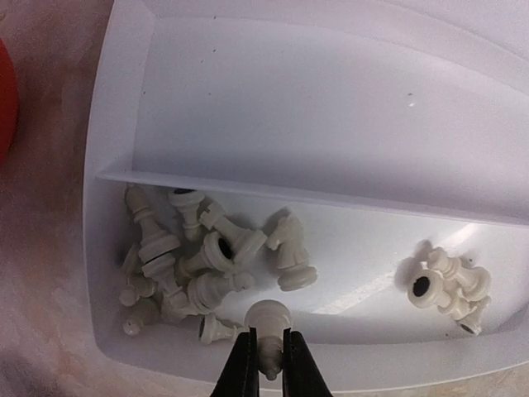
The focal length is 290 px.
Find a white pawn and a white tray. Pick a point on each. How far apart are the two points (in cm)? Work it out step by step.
White pawn: at (245, 241), depth ≈ 12.0 cm
White tray: at (368, 116), depth ≈ 12.5 cm
Gap across the image ≈ 7.9 cm
Depth gap = 12.5 - 12.0 = 0.5 cm
Distance = √(gap across the image² + depth gap²) = √(7.9² + 0.5²) = 7.9 cm
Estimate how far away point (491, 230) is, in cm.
13.3
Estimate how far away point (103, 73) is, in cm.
9.1
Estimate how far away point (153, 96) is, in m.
0.124
